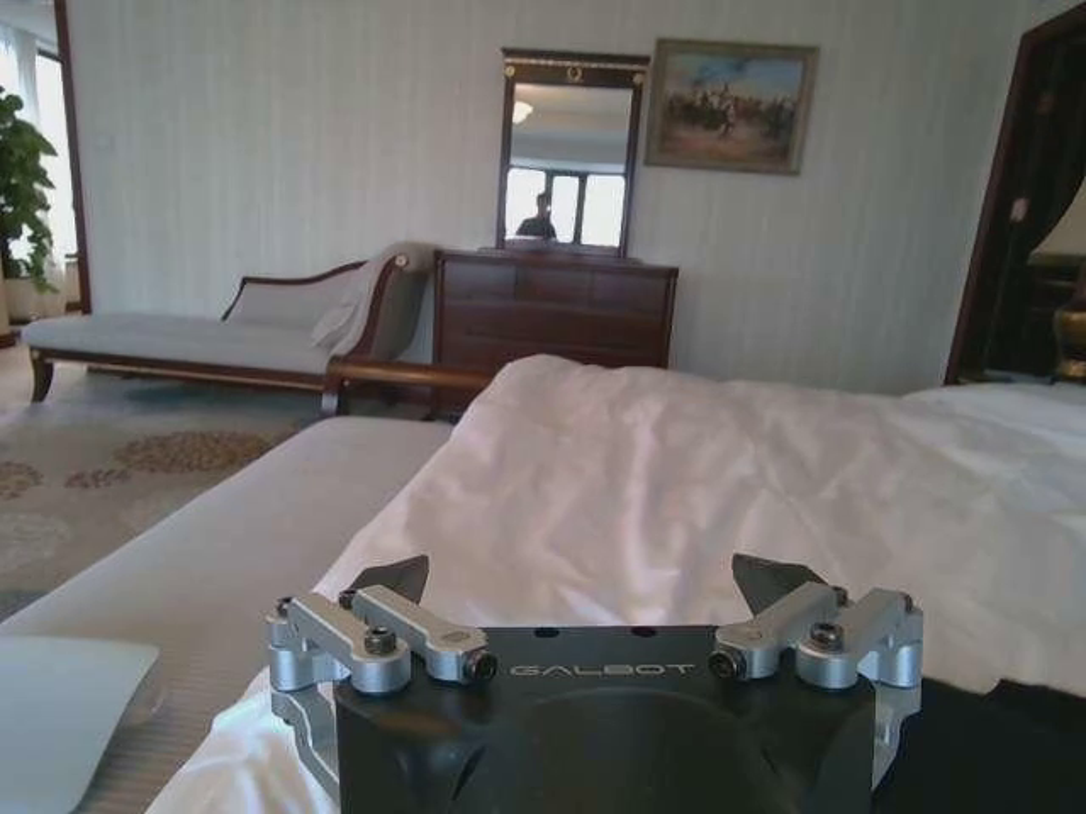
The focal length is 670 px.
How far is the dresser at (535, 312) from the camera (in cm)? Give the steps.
Real span ≈ 112.4 cm
Edges: (436, 308), (670, 318)
Span in pixels = sqrt((670 - 436)^2 + (318 - 308)^2) = 234 px
Depth = focal length * real span / span in pixels = 670 * 112.4 / 234 = 321.8 cm
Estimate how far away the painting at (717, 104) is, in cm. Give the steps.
Real span ≈ 78.0 cm
Edges: (652, 100), (806, 111)
Span in pixels = sqrt((806 - 652)^2 + (111 - 100)^2) = 154 px
Depth = focal length * real span / span in pixels = 670 * 78.0 / 154 = 339.4 cm
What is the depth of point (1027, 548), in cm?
76.7
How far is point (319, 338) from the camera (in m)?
3.146
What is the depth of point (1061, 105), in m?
3.102
